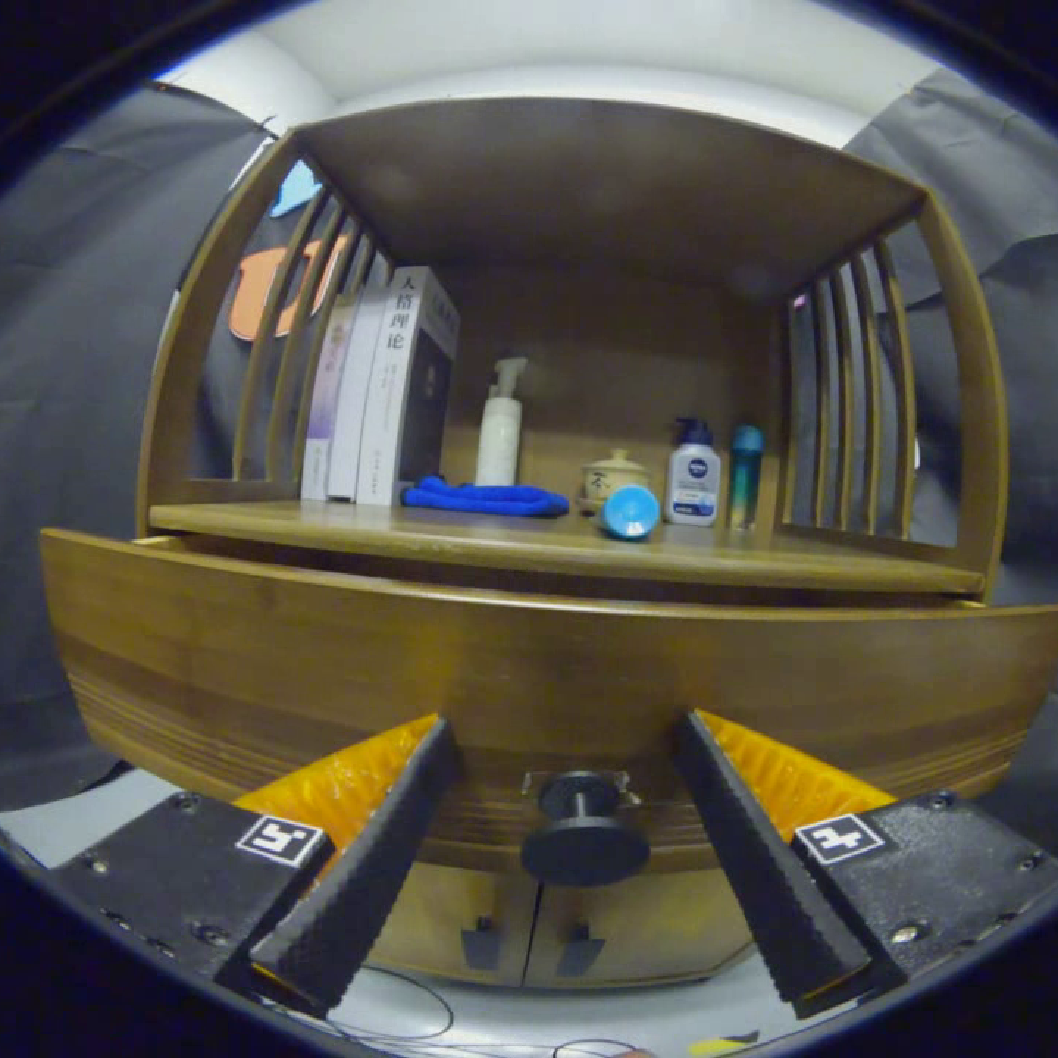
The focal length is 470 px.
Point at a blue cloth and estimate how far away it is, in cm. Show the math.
Location: (520, 501)
Edge pixels: (408, 489), (567, 505)
Apparent span = √((567 - 408)² + (505 - 489)²) = 160 px
True span ≈ 15.0 cm
Distance from the camera = focal length · true span / apparent span = 470 · 15.0 / 160 = 44.1 cm
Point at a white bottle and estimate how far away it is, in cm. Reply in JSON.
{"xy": [691, 504], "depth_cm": 51.1}
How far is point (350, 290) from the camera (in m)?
0.392
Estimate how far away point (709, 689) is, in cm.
14.9
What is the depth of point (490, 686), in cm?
14.7
